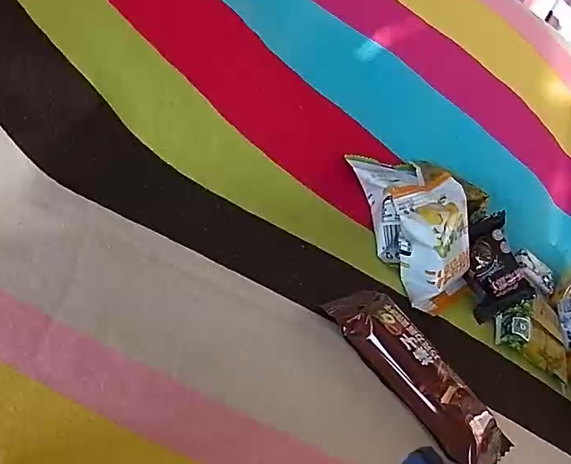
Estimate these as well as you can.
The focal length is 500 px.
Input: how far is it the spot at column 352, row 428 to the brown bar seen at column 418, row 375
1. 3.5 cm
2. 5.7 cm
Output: 1. 3.5 cm
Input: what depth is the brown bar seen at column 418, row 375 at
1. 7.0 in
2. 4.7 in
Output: 1. 7.0 in
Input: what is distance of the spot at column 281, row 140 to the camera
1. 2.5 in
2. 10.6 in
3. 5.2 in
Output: 2. 10.6 in
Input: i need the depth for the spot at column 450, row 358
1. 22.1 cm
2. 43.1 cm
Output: 1. 22.1 cm
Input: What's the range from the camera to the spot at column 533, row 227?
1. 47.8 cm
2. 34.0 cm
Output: 2. 34.0 cm
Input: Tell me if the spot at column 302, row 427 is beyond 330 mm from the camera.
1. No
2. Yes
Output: 1. No
